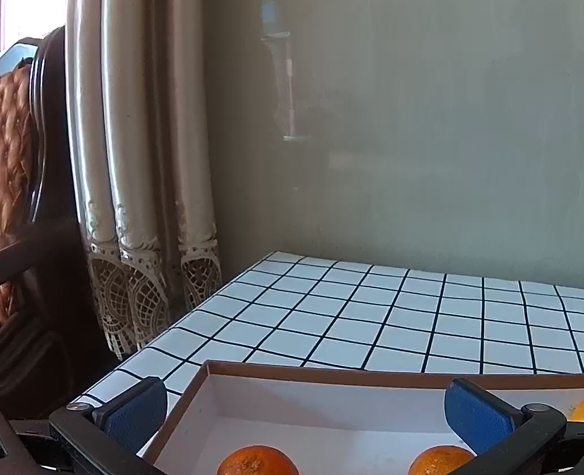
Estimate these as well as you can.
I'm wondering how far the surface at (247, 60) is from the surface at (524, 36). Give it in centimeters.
37 centimeters
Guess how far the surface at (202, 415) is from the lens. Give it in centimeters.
24 centimeters
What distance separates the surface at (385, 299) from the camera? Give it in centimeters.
44 centimeters
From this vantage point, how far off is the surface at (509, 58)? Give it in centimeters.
43 centimeters
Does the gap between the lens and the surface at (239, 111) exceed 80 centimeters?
no
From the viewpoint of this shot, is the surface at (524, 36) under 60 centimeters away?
yes
